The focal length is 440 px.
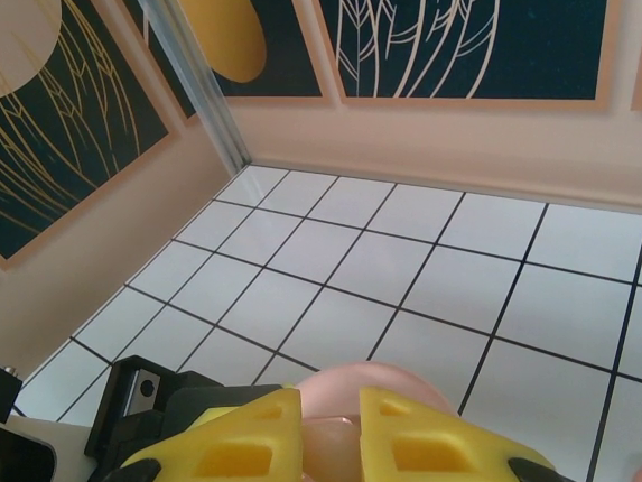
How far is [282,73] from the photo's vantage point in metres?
0.663

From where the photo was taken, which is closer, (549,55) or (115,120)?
(549,55)

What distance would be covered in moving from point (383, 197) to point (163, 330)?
342 millimetres

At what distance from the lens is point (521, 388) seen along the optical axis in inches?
14.68

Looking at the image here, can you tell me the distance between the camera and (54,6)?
1.905ft

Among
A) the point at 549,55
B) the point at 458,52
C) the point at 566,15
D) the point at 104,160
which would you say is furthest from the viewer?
the point at 104,160

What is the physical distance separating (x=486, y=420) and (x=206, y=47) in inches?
26.06

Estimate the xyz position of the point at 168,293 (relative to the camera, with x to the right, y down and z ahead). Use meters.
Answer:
(-0.211, 0.072, 0.610)

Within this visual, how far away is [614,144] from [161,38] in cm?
64.3

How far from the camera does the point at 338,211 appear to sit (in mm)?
627

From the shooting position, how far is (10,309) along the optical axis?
0.596 m

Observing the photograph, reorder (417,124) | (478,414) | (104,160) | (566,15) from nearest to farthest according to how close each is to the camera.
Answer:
(478,414), (566,15), (417,124), (104,160)

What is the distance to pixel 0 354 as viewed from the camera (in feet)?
1.945

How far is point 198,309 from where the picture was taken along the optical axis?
1.858ft

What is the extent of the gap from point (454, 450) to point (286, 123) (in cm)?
70.8

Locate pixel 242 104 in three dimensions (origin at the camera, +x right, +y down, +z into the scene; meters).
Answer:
(-0.135, -0.234, 0.764)

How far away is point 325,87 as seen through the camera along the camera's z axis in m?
0.636

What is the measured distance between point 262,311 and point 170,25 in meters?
0.477

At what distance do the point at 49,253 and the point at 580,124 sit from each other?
697 mm

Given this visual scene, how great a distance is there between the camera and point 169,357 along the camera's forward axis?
1.716 ft

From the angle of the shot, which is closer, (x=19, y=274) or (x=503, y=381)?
(x=503, y=381)

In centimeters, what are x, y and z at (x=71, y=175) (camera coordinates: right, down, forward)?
(-35.9, -9.4, 63.4)

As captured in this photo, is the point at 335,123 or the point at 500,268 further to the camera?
the point at 335,123
